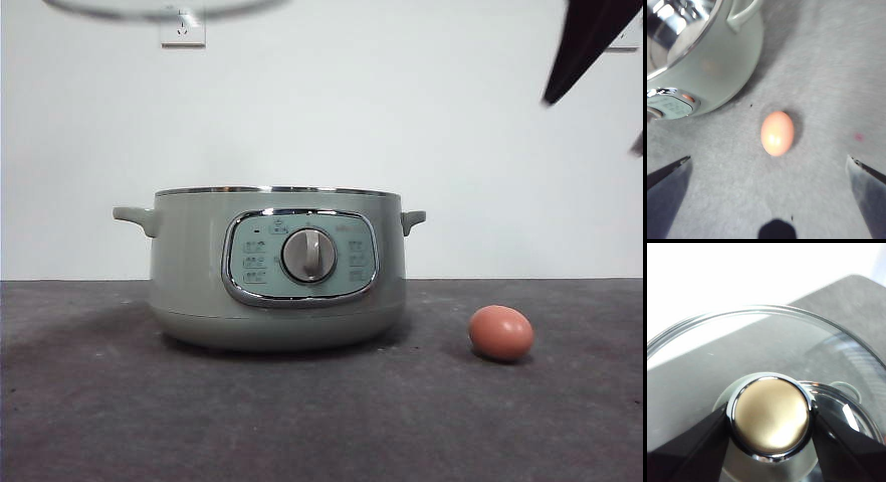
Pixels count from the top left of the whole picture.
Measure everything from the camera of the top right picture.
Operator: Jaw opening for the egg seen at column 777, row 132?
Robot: 43 mm
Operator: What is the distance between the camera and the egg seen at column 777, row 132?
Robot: 281 mm
